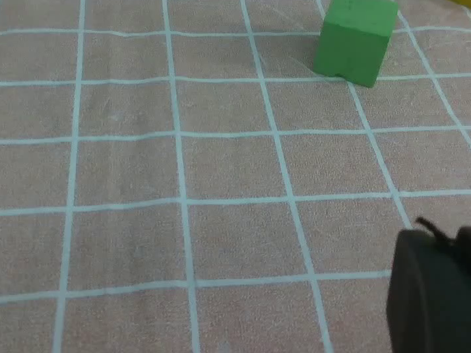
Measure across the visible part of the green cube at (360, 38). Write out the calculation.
Real size ≈ 3.1 cm
Opposite edges: (322, 28), (387, 46)
Size in the image = √((387 − 322)² + (46 − 28)²) = 67 px
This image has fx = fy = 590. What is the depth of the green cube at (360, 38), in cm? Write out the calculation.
Distance from the camera = focal length × real size ÷ size in the image = 590 × 3.1 ÷ 67 = 27.3 cm
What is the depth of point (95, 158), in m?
0.247
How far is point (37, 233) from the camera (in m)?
0.221
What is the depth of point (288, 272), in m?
0.218
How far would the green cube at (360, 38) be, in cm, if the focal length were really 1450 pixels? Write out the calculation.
Distance from the camera = focal length × real size ÷ size in the image = 1450 × 3.1 ÷ 67 = 67.1 cm
